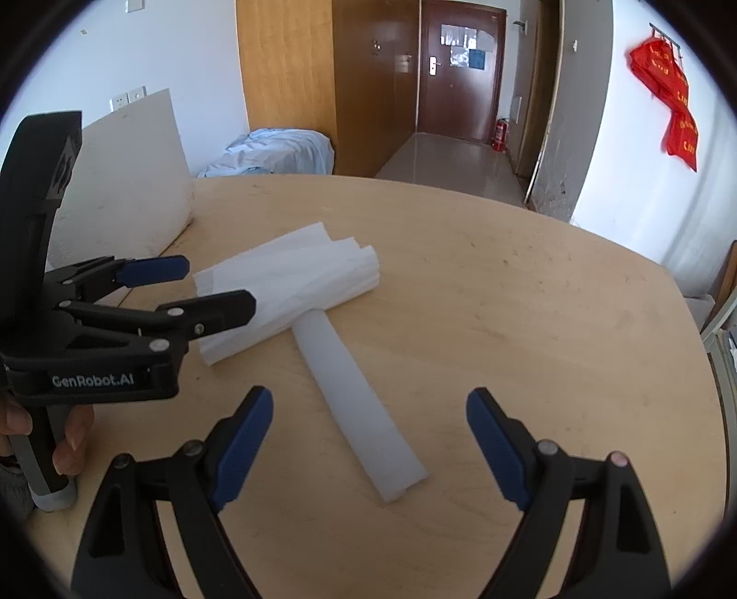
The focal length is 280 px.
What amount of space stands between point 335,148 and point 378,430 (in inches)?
61.13

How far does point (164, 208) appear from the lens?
0.213m

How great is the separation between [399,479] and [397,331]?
84mm

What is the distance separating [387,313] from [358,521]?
0.391 ft

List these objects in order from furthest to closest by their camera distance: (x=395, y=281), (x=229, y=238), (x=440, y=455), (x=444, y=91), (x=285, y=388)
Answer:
(x=444, y=91) > (x=229, y=238) > (x=395, y=281) > (x=285, y=388) > (x=440, y=455)

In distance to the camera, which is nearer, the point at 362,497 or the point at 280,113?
the point at 362,497

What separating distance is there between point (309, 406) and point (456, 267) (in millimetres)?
143

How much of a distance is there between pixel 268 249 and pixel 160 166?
0.153m

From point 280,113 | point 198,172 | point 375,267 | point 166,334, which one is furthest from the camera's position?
point 280,113

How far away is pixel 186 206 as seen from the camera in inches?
9.55

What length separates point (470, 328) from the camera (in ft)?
0.541

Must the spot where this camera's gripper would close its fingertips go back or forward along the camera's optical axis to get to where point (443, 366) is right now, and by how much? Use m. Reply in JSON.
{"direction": "forward", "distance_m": 0.020}

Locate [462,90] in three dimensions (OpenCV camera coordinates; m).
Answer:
(1.162, -2.773, 2.549)

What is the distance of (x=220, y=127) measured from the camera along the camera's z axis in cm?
112.3

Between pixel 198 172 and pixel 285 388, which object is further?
pixel 198 172

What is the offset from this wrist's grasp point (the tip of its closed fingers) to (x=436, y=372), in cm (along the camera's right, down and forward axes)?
(3.5, -0.5, 1.7)

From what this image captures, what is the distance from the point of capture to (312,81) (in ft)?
3.467

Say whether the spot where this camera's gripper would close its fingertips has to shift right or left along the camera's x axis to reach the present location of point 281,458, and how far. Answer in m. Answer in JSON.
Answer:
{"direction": "left", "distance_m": 0.043}

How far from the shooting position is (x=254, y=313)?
139 millimetres

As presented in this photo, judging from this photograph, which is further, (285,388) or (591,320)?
(591,320)

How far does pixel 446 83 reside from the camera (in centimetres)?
254.2

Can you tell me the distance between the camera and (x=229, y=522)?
0.092 m

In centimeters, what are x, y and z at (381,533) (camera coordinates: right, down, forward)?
(0.5, 9.4, 9.4)

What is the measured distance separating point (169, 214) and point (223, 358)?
0.190 m

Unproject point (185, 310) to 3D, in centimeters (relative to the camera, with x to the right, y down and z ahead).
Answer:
(-7.9, -0.1, 10.4)

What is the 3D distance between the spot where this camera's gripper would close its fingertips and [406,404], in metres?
0.020

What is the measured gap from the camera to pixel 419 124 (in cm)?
308.7
